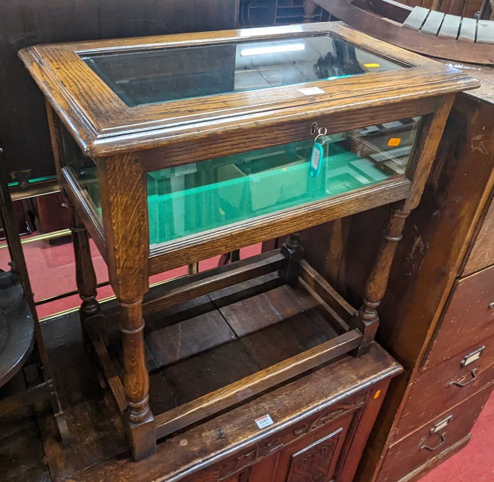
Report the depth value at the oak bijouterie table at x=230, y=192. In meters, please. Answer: That's 1.348 meters.
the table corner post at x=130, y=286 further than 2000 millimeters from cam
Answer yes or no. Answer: no
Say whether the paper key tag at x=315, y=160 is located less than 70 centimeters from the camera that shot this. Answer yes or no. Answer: no
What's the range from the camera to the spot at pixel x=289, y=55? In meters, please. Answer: Around 1.430 meters.
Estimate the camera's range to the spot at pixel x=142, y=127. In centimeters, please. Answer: 108.3 centimeters or so.
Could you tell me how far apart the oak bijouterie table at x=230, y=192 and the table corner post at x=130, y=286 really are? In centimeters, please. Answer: About 26.5 centimeters apart.
